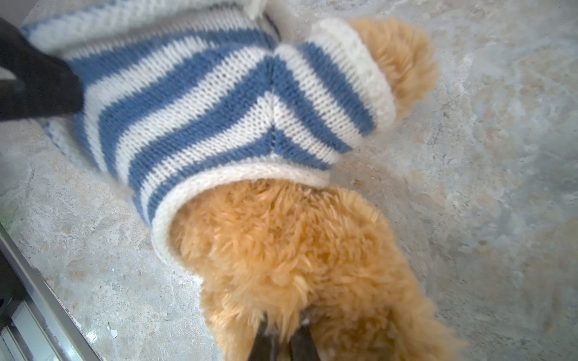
estimated depth of point <48, 234>:
24 centimeters.
additional distance point <452, 59> beyond point <248, 144>:
10 centimeters.
point <220, 78> z distance from camera:
7 centimeters.
point <520, 94> camera depth:
16 centimeters.
nearest pick (point <392, 154>, point <56, 100>):
Point <56, 100>.
spatial distance point <248, 144> to point <56, 100>:
7 centimeters.
